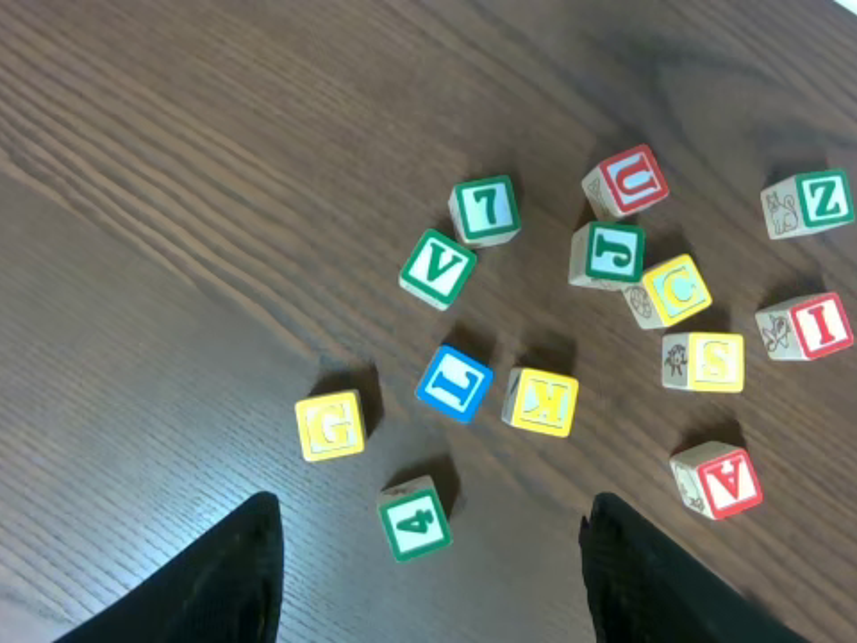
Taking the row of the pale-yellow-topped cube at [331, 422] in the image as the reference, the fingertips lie below it.
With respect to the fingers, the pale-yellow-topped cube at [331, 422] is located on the left.
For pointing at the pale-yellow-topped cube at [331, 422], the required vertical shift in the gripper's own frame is down.
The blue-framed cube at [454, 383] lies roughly 19.6 cm from the fingertips.
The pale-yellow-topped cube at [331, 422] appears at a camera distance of 28.6 cm.
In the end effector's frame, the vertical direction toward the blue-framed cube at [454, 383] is down.
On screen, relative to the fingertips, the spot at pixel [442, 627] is lower.
